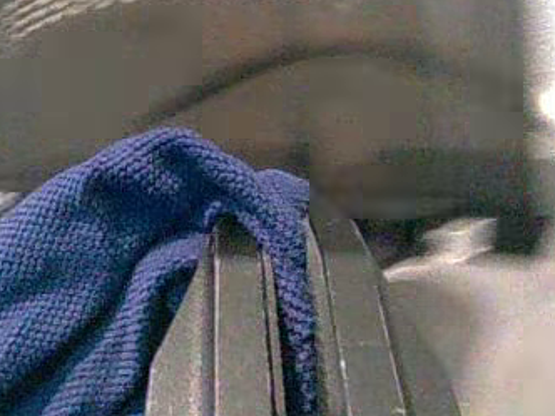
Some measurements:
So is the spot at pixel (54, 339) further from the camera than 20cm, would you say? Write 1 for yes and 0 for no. 0
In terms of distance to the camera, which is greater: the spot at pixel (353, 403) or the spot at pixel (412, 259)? spot at pixel (412, 259)
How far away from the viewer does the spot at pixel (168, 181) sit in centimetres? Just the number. 10.0
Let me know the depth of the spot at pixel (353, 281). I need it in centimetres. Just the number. 8.5
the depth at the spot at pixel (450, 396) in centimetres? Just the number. 7.5
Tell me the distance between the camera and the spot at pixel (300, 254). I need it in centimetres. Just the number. 9.0
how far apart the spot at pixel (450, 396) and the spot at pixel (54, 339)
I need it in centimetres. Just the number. 5.4
